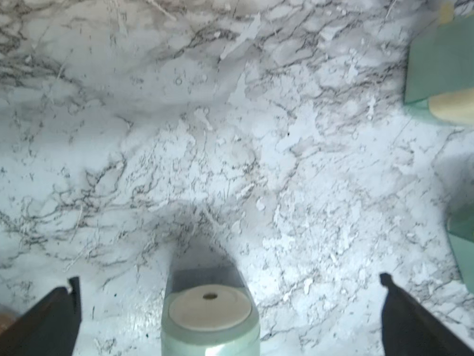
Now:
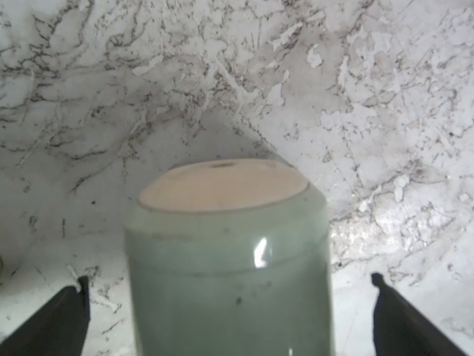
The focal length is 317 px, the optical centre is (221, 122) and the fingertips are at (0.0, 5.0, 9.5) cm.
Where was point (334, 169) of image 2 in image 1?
[269, 274]
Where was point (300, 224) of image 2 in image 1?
[249, 333]
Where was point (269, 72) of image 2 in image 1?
[233, 213]
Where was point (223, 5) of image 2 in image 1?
[207, 171]
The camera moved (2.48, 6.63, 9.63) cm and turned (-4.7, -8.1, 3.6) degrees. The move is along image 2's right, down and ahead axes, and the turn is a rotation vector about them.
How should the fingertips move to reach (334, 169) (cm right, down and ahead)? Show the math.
Same point in image 1: (269, 274)
Lens distortion: small, but non-square pixels can throw off triangulation
Estimated depth ≈ 15.1 cm
Right of the camera = (x - centre x) * depth / focal length = (334 - 221) * 15.1 / 317 = 5.4 cm
Down from the camera = (y - centre y) * depth / focal length = (169 - 122) * 15.1 / 317 = 2.2 cm
From the fingertips = (right, down, depth) - fingertips = (5.4, 2.2, 15.1) - (0.0, 5.0, 9.5) = (5.4, -2.8, 5.6) cm
Is that point where the fingertips would close? no
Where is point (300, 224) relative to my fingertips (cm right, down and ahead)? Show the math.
Same point in image 1: (249, 333)
Lens distortion: small, but non-square pixels can throw off triangulation
Estimated depth ≈ 10.7 cm
Right of the camera ≈ 2.7 cm
Down from the camera ≈ 3.2 cm
From the fingertips = (right, down, depth) - fingertips = (2.7, 3.2, 10.7) - (0.0, 5.0, 9.5) = (2.7, -1.8, 1.2) cm
Is that point where the fingertips would close? no
